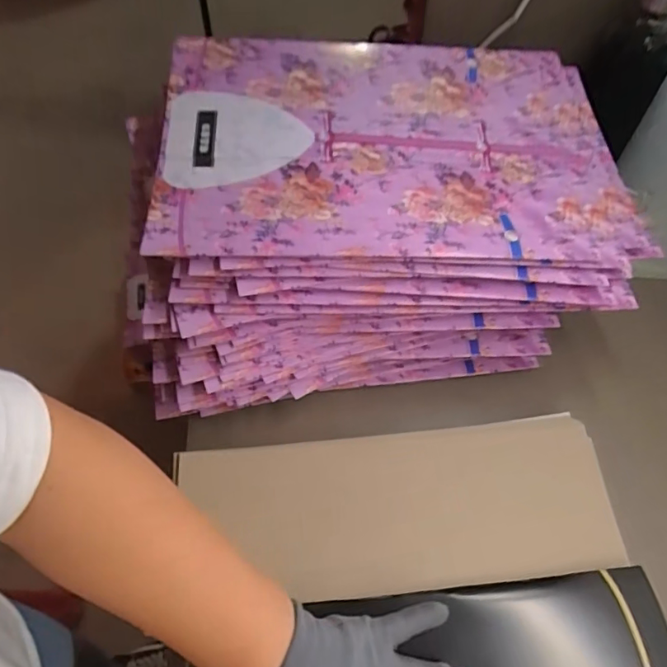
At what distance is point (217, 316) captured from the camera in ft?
1.480

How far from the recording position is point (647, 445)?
2.016 ft

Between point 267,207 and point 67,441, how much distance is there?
26.9 cm

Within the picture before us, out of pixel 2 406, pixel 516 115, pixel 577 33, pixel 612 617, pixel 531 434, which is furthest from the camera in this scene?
pixel 577 33

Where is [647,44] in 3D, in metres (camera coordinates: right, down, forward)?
(0.363, -0.333, 0.616)

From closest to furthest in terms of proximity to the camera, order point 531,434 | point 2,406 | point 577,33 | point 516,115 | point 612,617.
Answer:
point 2,406 → point 612,617 → point 531,434 → point 516,115 → point 577,33

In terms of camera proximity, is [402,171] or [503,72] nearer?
[402,171]

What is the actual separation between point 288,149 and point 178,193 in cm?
11.2

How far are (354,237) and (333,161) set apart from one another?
9.4 cm

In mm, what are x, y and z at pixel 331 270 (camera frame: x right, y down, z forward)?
(-2, -54, 446)

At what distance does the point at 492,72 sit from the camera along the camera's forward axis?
56.9cm

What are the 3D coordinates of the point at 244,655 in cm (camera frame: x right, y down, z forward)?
(-5.2, 18.7, 28.3)

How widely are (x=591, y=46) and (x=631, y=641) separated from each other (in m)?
0.642

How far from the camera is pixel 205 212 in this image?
0.457 meters

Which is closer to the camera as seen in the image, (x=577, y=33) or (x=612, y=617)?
(x=612, y=617)

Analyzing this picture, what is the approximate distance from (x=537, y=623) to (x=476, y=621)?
50 millimetres

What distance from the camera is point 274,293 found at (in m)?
0.450

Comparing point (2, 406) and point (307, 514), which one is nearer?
point (2, 406)

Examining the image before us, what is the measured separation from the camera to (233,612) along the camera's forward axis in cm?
28.5

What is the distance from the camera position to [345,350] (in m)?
0.502

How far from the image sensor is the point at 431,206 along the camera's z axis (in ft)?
1.538

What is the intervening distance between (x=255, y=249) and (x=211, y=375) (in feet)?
0.416

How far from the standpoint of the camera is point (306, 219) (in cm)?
45.6
